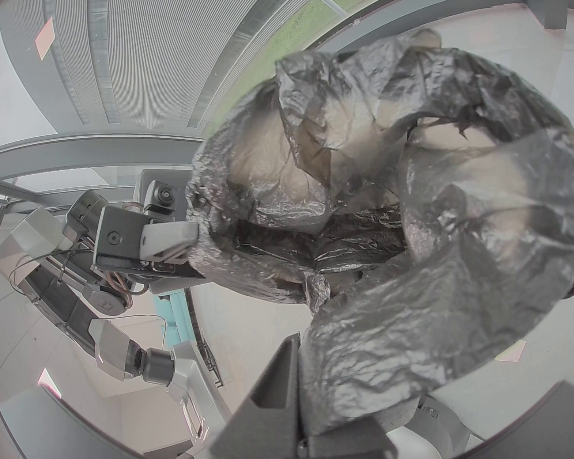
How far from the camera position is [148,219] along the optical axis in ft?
0.471

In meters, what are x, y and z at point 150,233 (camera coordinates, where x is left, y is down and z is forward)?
(0.101, 0.003, 0.123)

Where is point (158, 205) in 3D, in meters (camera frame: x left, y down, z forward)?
(0.126, -0.023, 0.165)

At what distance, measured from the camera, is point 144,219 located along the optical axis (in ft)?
0.462

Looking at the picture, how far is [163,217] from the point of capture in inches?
6.59

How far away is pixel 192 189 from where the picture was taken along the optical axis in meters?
0.105

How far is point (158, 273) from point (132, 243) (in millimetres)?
33

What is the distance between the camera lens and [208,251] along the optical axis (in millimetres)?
101

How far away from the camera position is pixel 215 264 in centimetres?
10.1

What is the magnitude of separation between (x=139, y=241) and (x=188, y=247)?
2.56 inches

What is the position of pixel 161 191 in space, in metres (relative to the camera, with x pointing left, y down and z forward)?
(0.125, -0.038, 0.169)

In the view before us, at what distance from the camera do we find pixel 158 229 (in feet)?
0.386

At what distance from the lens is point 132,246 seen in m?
0.128

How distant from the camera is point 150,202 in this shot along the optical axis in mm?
160
